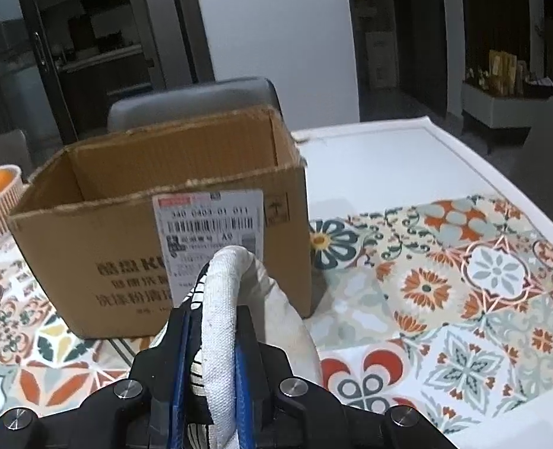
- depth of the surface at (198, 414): 3.6 in
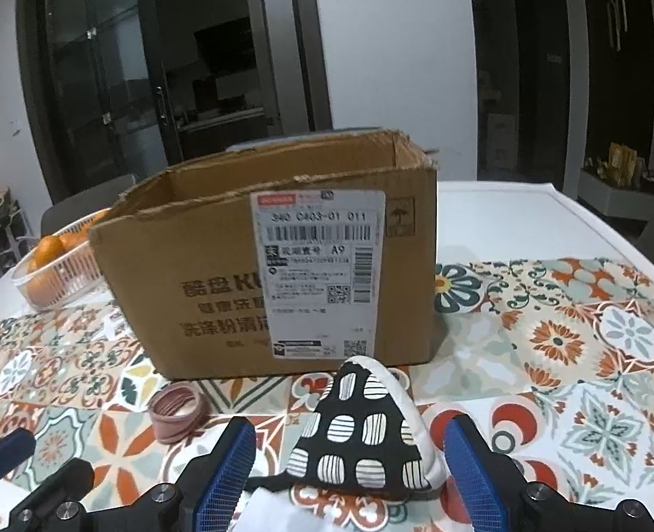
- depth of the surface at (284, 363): 10.1 in
